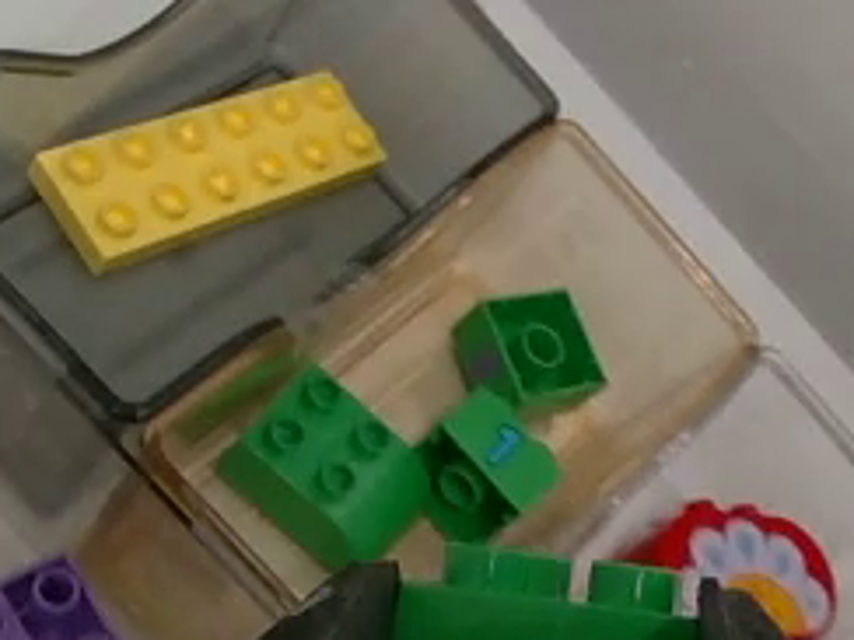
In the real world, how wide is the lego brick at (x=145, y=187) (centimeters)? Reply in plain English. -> It measures about 3.4 cm.
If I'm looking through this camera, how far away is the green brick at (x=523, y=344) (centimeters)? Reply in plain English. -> Close to 38.1 cm.
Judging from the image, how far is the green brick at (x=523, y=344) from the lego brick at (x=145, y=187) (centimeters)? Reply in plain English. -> Roughly 10.7 cm in a straight line.
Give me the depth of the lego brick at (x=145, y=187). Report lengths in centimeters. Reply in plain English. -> That's 34.9 cm.
